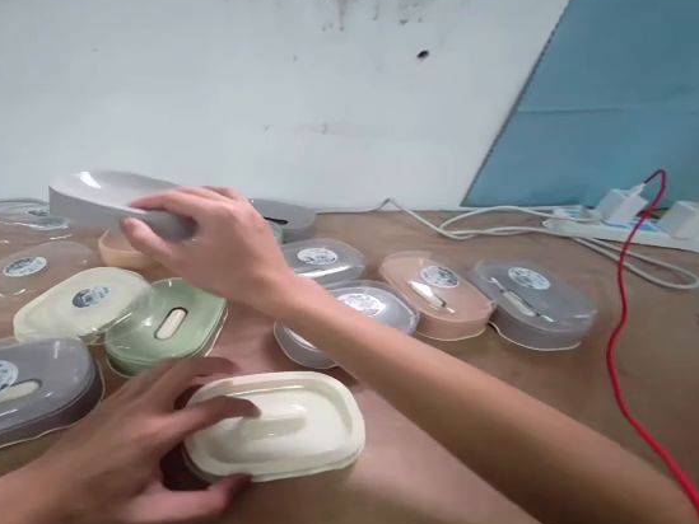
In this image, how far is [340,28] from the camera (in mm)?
459

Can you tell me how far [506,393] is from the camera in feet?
0.815

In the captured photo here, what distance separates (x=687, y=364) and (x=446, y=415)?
39.0 centimetres

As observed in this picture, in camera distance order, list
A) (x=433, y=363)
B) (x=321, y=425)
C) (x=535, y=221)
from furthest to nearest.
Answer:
(x=535, y=221) → (x=321, y=425) → (x=433, y=363)

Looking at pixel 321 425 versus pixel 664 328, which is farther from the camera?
pixel 664 328

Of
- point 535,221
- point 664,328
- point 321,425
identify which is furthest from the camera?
point 535,221

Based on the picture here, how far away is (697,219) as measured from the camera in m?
0.708

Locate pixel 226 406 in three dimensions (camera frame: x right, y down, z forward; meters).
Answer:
(-0.086, 0.130, 0.275)

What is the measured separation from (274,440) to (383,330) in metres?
0.142

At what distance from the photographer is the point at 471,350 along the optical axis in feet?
1.438

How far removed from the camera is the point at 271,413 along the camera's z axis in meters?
0.321

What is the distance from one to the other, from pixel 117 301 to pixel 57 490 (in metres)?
0.204

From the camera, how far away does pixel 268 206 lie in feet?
1.922

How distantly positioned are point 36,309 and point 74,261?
113mm

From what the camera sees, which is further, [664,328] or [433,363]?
[664,328]

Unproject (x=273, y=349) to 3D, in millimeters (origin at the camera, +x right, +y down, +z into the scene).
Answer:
(-75, 110, 387)

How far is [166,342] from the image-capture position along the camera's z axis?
35.2cm

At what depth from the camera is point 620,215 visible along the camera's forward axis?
70.9 centimetres

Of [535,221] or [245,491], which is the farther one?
[535,221]

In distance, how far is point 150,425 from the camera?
24.0 cm

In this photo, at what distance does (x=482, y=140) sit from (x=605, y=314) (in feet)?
1.145

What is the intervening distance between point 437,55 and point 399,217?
0.302 m

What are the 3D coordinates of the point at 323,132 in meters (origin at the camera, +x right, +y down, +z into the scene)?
(-0.038, -0.242, 0.552)
